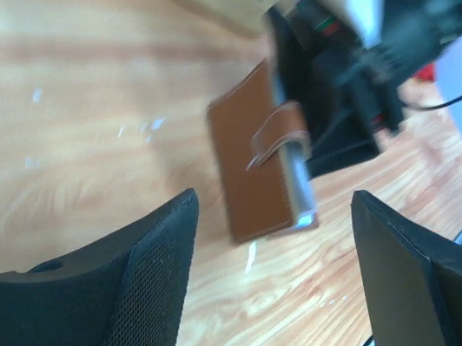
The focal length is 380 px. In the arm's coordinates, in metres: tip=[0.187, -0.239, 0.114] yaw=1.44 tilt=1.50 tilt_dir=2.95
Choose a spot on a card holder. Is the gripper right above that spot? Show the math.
Card holder: pixel (258, 130)
Where the gripper would land: (158, 261)
Offset right in the picture ≈ 0.025 m
Offset up in the picture ≈ 0.077 m
Picture right, in the arm's axes = (cos(yaw), sin(yaw)) = (cos(1.44), sin(1.44)) = (0.130, 0.991)
Picture up, in the arm's axes = (-sin(yaw), cos(yaw)) = (-0.991, 0.130)
Move = offset right * picture right + offset up * picture up = 0.025 * (0.130, 0.991) + 0.077 * (-0.991, 0.130) = (-0.073, 0.035) m
Target = tip + move = (0.187, -0.239) + (-0.073, 0.035) = (0.114, -0.204) m
Distance to move = sqrt((-0.073)^2 + 0.035^2) = 0.081 m
Lined up (within 0.02 m)? 0.081 >= 0.02, so no
